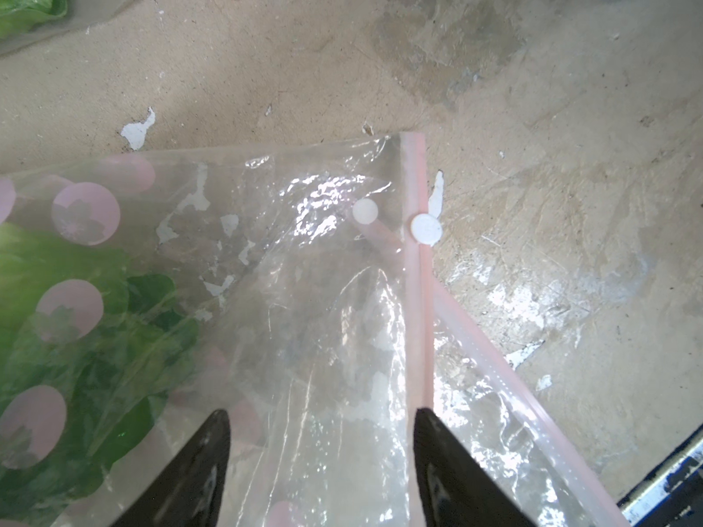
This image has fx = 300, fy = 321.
how much to move the arm left or right and up or down so it lines up with the chinese cabbage at (18, 329)
Round it. Tell me briefly.
Go 5in to the left and 0in up.
